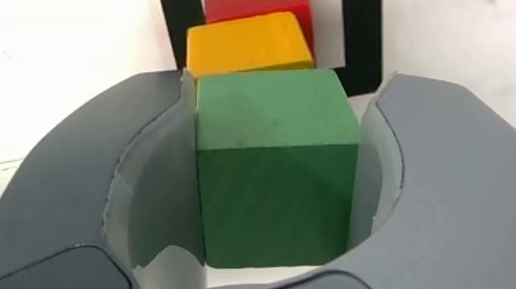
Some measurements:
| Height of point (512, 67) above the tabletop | 0cm |
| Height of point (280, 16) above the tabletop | 4cm |
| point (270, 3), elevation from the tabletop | 3cm |
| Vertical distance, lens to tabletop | 23cm |
